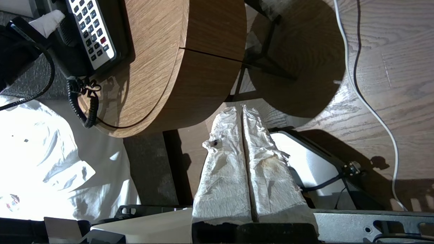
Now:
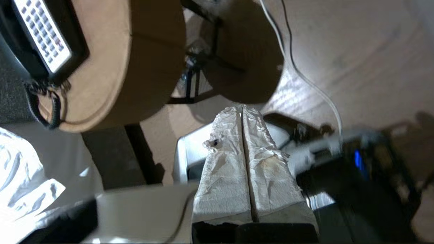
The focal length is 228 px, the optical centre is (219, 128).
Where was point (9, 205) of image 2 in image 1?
[44, 180]
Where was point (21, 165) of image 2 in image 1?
[58, 144]
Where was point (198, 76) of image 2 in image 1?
[242, 73]
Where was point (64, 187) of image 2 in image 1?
[94, 171]
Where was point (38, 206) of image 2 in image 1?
[69, 185]
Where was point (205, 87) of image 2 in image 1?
[248, 87]
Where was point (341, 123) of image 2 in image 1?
[399, 161]
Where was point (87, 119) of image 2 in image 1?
[123, 127]
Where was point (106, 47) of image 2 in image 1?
[154, 57]
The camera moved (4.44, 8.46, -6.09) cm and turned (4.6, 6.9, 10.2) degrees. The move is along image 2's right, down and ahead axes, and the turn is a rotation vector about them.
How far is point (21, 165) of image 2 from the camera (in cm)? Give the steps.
Same point in image 1: (58, 144)
Lens distortion: small
Corrected for the turn = (58, 144) rotated by (-4.6, -6.9, -10.2) degrees = (18, 199)
Parallax in y = 199 − 165 = 34 px
Pixels from centre = 199 − 128 = 71 px
Depth = (focal length × move down − pixels from centre × move ahead) ÷ parallax = (228 × 8.46 − 71 × (-6.09)) ÷ 34 = (1928.88 − (-432.39)) ÷ 34 = 2361.27 ÷ 34 = 69.4 cm
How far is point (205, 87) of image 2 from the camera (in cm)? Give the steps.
Same point in image 1: (248, 87)
Lens distortion: small
Corrected for the turn = (248, 87) rotated by (-4.6, -6.9, -10.2) degrees = (214, 104)
Parallax in y = 104 − 87 = 17 px
Pixels from centre = 104 − 128 = -24 px
Depth = (focal length × move down − pixels from centre × move ahead) ÷ parallax = (228 × 8.46 − (-24) × (-6.09)) ÷ 17 = (1928.88 − 146.16) ÷ 17 = 1782.72 ÷ 17 = 104.9 cm
